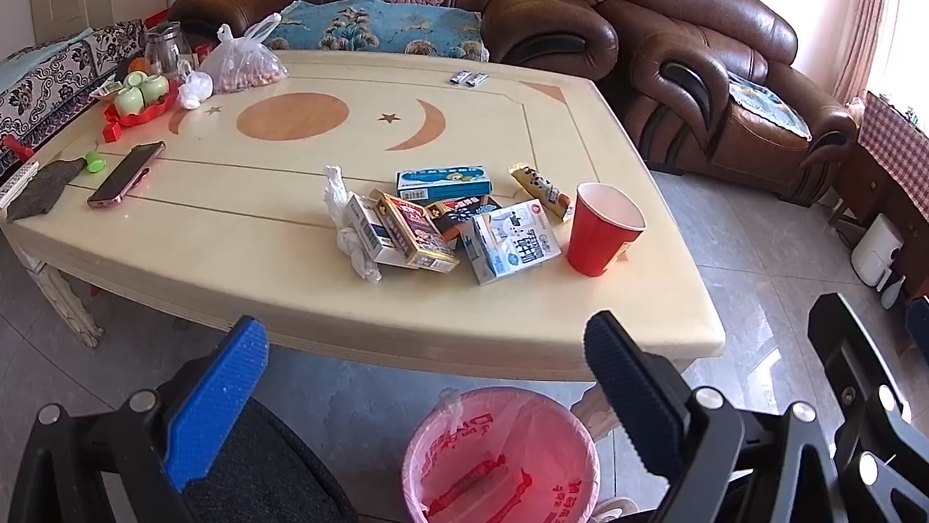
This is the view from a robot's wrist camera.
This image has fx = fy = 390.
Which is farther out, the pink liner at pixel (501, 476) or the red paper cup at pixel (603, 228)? the pink liner
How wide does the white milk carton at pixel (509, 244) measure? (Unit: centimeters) 6.5 centimeters
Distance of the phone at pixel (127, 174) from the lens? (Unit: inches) 18.8 inches
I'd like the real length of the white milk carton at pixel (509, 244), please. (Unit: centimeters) 9.2 centimeters
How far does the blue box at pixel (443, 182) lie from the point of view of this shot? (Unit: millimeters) 469 millimeters
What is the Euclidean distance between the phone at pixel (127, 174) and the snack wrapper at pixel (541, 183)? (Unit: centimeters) 61.7 centimeters
